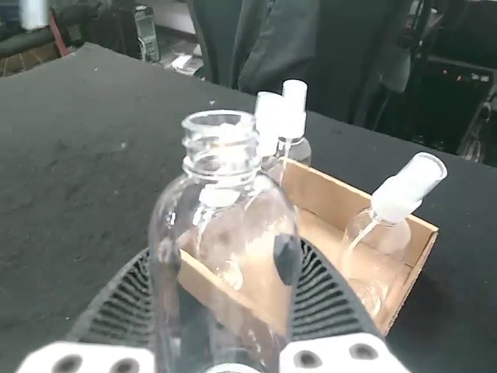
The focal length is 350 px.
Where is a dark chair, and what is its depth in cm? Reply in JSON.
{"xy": [311, 47], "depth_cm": 66.3}
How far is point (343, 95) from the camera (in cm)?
78.5
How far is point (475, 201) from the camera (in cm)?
34.8
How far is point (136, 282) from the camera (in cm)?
10.1
